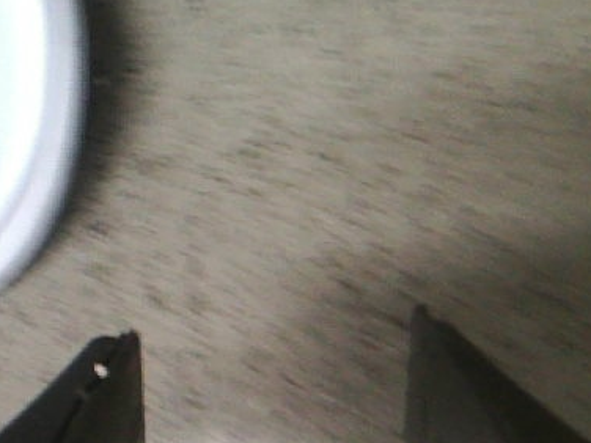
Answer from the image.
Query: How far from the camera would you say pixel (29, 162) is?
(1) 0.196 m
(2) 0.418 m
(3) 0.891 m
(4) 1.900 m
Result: 1
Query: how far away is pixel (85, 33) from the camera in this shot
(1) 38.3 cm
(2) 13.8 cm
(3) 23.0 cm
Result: 3
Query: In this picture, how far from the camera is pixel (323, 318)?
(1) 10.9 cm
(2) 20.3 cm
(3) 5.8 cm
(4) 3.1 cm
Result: 2
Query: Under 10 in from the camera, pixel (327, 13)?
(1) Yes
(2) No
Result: 1
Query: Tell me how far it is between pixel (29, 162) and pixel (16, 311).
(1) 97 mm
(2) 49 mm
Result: 2
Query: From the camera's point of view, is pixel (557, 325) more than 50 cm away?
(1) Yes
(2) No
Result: 2
